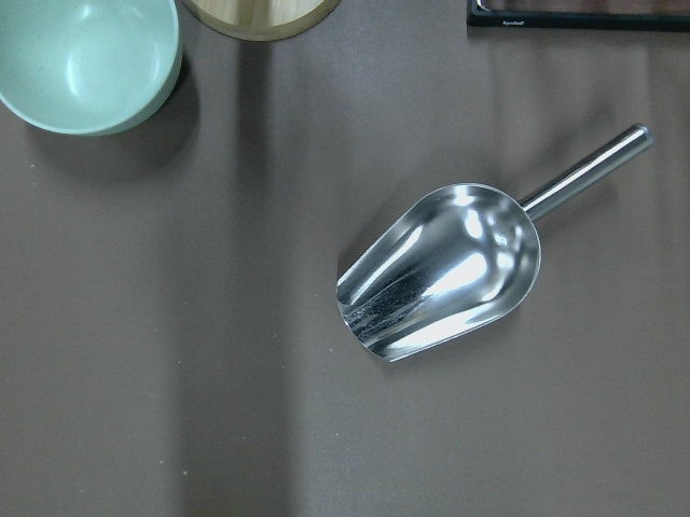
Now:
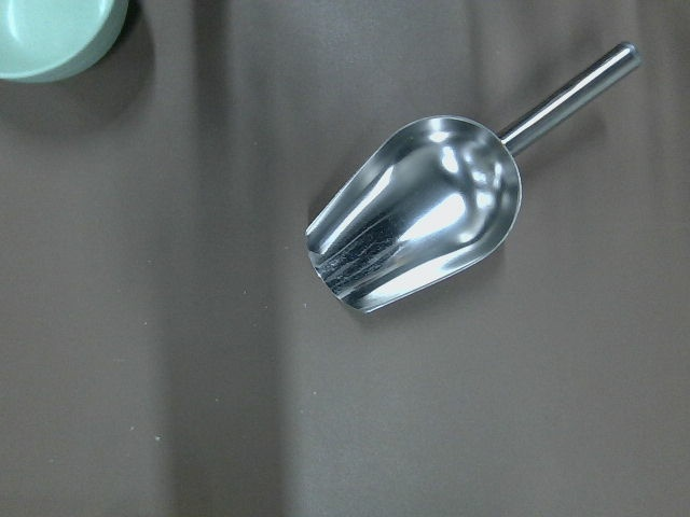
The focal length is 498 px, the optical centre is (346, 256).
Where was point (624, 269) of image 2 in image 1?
[632, 328]
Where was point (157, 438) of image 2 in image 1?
[185, 473]
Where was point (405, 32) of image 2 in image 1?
[435, 100]
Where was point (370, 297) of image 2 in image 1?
[394, 347]
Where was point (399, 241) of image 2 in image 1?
[423, 295]
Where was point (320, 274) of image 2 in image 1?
[348, 322]
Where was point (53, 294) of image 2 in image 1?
[92, 331]
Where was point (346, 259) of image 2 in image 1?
[373, 309]
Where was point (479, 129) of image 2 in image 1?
[502, 196]
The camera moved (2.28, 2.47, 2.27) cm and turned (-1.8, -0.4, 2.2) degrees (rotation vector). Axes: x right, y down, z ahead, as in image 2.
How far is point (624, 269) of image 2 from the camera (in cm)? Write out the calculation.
Same point in image 1: (632, 328)
Lens distortion: small
With the camera's turn undone = (632, 328) rotated by (1.8, 0.4, -2.2) degrees = (638, 301)
Parallax in y = 301 - 269 = 32 px
Pixels from centre = 301 - 256 = 45 px
Depth = (focal length * move down - pixels from centre * move ahead) / parallax = (498 * 2.47 - 45 * 2.27) / 32 = (1230.06 - 102.15) / 32 = 1127.91 / 32 = 35.2 cm
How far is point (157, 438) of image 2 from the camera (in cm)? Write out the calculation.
Same point in image 1: (185, 473)
Lens distortion: small
With the camera's turn undone = (185, 473) rotated by (1.8, 0.4, -2.2) degrees = (199, 460)
Parallax in x = 199 - 157 = 42 px
Pixels from centre = 199 - 346 = -147 px
Depth = (focal length * move right - pixels from centre * move ahead) / parallax = (498 * 2.28 - (-147) * 2.27) / 42 = (1135.44 - (-333.69)) / 42 = 1469.13 / 42 = 35.0 cm
